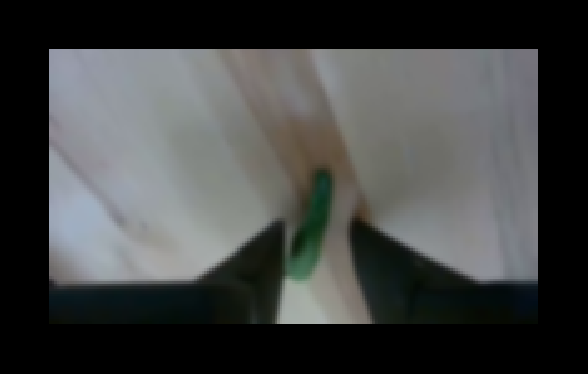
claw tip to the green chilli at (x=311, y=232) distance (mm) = 16
